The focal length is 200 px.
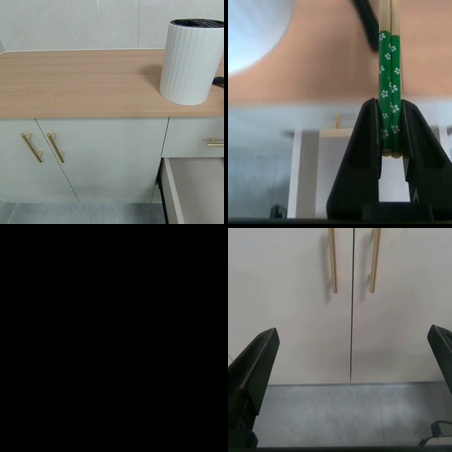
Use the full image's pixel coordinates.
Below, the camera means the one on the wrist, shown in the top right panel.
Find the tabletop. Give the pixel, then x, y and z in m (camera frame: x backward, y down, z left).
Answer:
[437, 68], at (-0.192, -0.044, -0.098)

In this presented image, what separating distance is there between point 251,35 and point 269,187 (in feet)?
2.87

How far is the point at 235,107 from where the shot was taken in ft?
0.74

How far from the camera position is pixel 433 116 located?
288 millimetres

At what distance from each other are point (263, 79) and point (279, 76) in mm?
16

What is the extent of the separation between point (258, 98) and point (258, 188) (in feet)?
2.83

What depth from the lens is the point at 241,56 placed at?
0.711 ft

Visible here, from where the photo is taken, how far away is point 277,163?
3.161 feet

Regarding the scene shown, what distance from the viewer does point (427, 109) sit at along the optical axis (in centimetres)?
25.6

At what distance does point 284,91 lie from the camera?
211 mm

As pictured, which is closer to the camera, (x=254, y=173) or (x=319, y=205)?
(x=319, y=205)

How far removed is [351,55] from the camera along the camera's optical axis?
0.21m

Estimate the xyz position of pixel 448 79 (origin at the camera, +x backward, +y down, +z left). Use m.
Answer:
(-0.187, -0.033, -0.107)

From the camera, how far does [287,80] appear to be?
0.21 m

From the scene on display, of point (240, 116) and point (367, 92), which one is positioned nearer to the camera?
point (367, 92)

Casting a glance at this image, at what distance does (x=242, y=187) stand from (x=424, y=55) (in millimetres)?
1009

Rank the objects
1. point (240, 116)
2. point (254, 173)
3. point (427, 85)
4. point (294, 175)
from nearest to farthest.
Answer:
point (427, 85)
point (240, 116)
point (294, 175)
point (254, 173)

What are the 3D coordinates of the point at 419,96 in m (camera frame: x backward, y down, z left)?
(-0.187, -0.015, -0.077)
